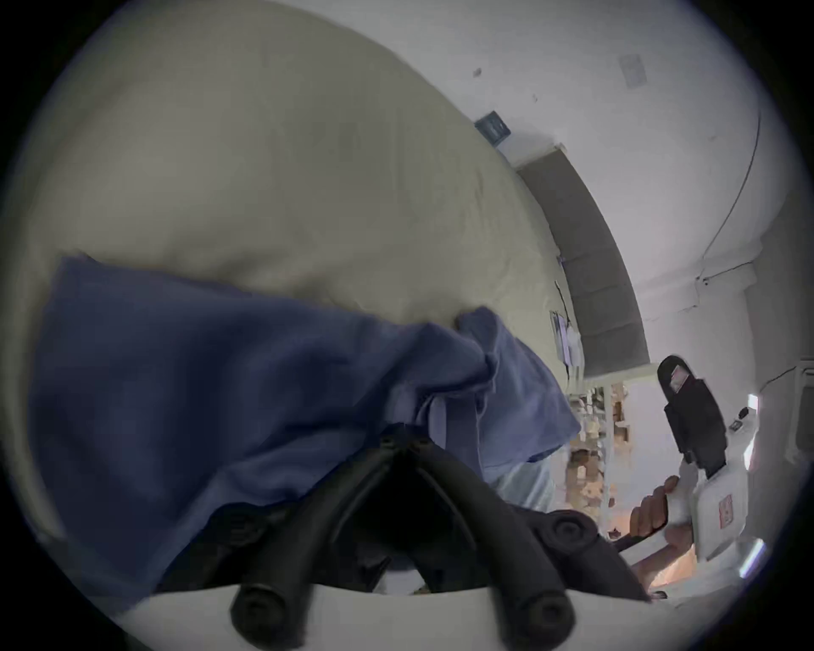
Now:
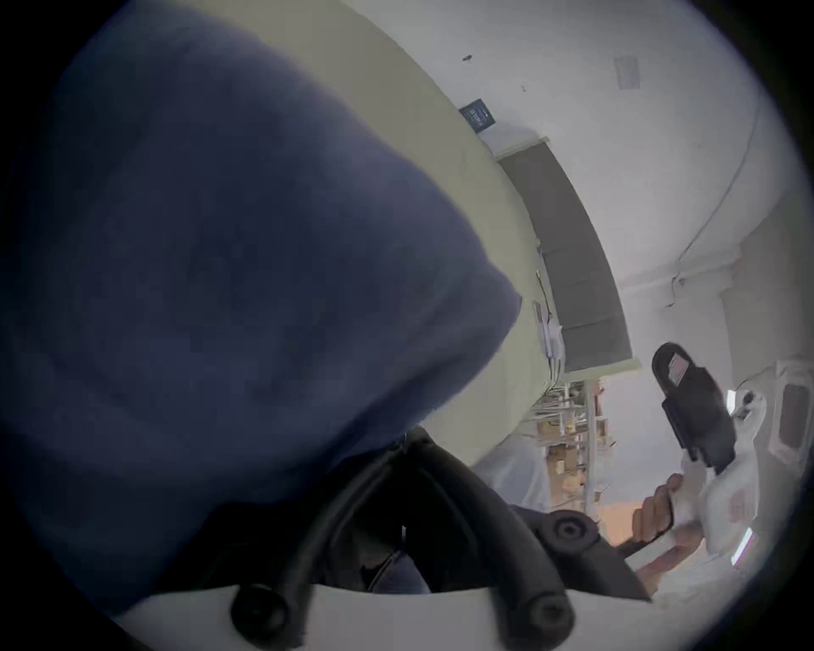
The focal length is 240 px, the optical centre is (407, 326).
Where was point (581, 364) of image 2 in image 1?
[599, 371]
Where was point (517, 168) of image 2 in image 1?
[535, 177]
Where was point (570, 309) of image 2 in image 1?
[589, 316]
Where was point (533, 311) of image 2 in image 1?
[551, 321]
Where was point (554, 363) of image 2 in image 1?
[572, 370]
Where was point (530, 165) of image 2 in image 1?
[547, 173]
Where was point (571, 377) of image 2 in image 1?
[591, 384]
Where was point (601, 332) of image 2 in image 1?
[620, 339]
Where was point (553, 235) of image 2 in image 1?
[571, 243]
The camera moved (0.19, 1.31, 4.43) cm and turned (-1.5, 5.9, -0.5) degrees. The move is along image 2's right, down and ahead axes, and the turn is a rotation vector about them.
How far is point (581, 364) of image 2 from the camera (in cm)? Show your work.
In image 1: (599, 371)
Lens distortion: too large to triangulate
Depth by eye ≈ 75.1 cm
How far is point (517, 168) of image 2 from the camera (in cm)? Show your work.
In image 1: (535, 177)
Lens distortion: too large to triangulate
Depth by eye ≈ 96.1 cm
